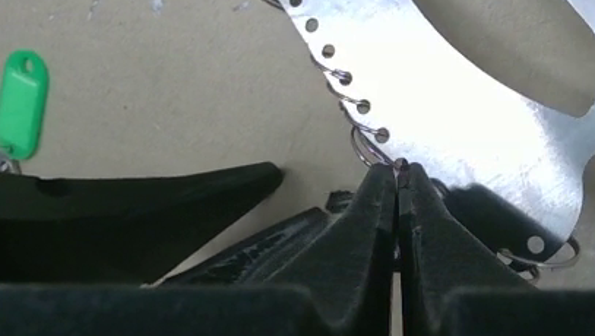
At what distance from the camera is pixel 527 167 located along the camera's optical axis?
169 mm

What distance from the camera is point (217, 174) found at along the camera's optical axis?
207mm

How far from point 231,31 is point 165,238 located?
0.076 m

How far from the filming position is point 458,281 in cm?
8.0

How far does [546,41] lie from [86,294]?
0.540 ft

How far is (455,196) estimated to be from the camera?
0.179 meters

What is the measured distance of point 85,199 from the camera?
0.563 ft

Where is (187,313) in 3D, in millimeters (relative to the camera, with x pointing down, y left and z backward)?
(8, 6, -36)

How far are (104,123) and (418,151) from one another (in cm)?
14.0

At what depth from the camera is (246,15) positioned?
22.2 cm

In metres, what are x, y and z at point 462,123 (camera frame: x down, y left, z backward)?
(-0.013, -0.047, -0.177)

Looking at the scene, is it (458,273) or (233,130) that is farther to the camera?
(233,130)

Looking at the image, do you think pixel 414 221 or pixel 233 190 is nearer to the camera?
pixel 414 221

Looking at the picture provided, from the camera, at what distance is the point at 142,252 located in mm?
192

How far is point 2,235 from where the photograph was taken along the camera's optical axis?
0.489ft

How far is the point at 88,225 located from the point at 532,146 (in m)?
0.116

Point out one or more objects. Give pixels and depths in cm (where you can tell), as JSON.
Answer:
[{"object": "keyring", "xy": [367, 146]}, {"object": "green tag", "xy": [19, 104], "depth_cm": 28.4}]

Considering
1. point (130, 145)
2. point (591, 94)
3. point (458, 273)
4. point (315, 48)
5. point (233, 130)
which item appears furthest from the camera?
point (130, 145)
